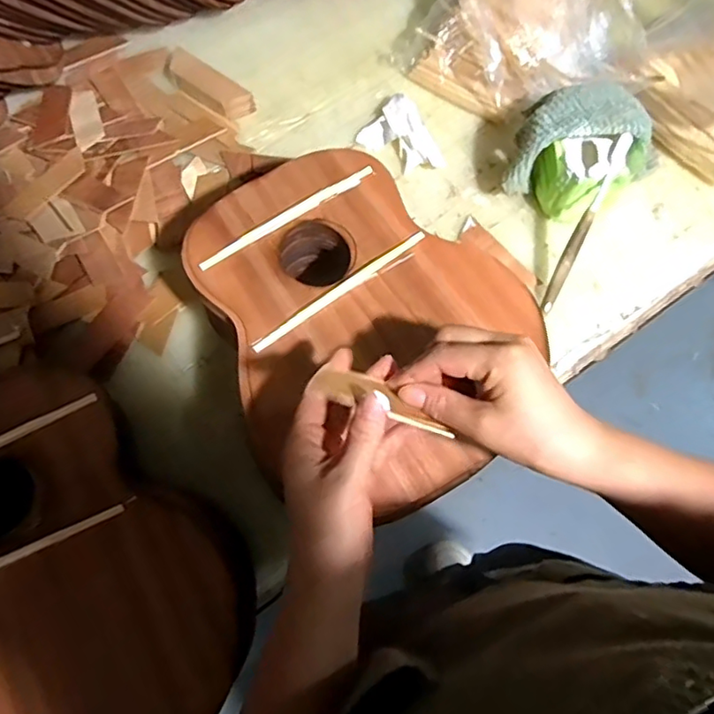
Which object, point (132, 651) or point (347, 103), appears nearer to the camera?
point (132, 651)

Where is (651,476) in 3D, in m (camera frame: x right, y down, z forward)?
(0.178, 0.072, 0.361)

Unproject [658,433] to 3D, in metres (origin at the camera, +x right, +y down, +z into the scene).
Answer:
(0.691, 0.175, 1.368)

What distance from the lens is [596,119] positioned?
567 mm

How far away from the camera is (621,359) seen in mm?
1381

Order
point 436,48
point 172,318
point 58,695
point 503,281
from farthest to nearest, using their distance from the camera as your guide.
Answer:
point 436,48 → point 172,318 → point 503,281 → point 58,695

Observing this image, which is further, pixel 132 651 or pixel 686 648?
pixel 132 651

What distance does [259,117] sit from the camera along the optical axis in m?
0.687

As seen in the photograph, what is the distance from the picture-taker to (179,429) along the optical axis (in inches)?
23.00

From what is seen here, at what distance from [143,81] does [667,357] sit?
4.156 feet

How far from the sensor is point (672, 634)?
0.248 m

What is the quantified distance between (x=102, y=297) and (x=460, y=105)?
0.453 meters

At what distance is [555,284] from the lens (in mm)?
602

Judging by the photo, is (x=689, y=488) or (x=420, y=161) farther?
(x=420, y=161)

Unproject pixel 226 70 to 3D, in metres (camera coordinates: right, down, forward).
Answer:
(-0.155, -0.342, 0.712)

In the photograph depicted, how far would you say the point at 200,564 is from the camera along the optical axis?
431mm

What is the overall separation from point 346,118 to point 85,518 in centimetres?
50.1

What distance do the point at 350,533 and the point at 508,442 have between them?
0.110 meters

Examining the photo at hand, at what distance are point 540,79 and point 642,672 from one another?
1.996 ft

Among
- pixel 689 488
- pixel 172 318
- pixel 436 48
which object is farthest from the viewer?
pixel 436 48

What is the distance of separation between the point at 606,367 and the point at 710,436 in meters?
0.298

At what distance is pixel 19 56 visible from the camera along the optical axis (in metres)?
0.627

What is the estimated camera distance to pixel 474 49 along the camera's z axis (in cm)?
67.7
